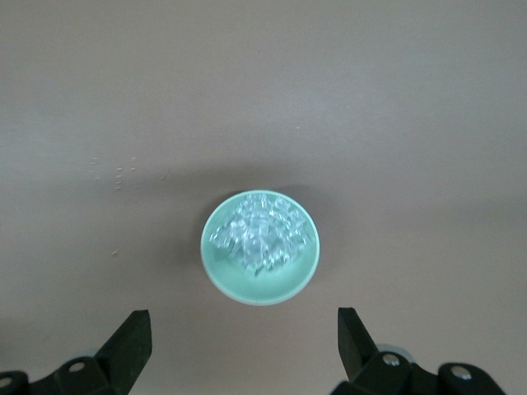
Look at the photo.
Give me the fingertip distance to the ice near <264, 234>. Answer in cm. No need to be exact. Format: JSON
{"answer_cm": 22}

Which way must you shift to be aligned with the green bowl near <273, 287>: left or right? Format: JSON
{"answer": "right"}

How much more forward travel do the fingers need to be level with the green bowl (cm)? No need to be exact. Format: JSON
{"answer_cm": 21}

